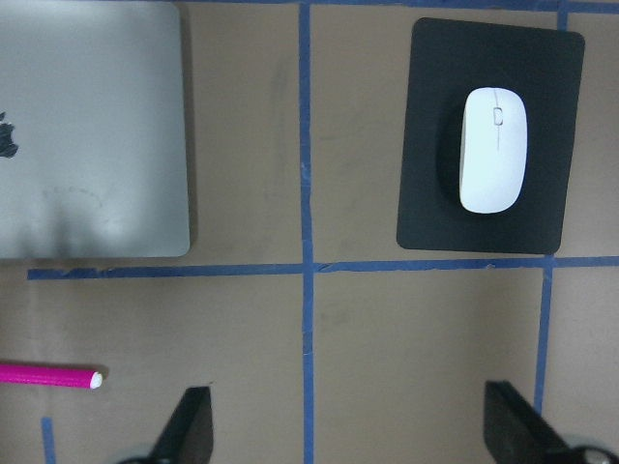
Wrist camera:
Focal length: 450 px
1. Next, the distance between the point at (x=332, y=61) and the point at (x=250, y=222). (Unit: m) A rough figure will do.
roughly 0.16 metres
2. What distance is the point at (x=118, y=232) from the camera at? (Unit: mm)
roughly 395 millimetres
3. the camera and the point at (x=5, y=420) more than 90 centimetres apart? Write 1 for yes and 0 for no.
0
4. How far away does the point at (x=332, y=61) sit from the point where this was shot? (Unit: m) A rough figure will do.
roughly 0.40 metres
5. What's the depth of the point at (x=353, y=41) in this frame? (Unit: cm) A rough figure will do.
roughly 40 centimetres
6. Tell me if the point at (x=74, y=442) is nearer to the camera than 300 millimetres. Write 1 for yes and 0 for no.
0
